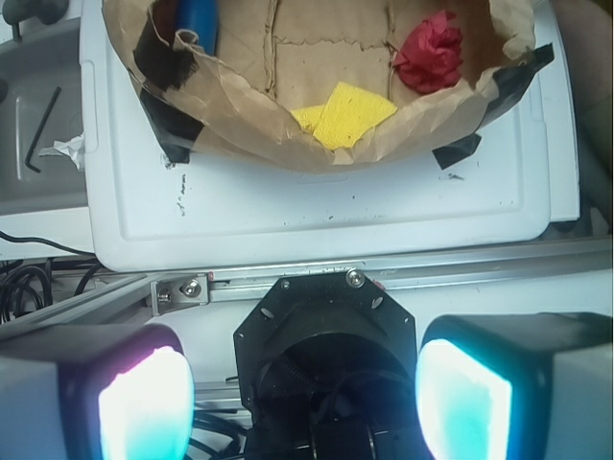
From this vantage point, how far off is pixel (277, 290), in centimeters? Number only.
27.0
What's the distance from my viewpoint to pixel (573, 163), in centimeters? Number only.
28.5
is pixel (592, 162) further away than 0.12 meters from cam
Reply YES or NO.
YES.
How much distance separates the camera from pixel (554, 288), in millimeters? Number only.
285
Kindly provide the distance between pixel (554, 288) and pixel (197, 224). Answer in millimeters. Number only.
342
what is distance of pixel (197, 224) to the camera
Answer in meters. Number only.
0.280
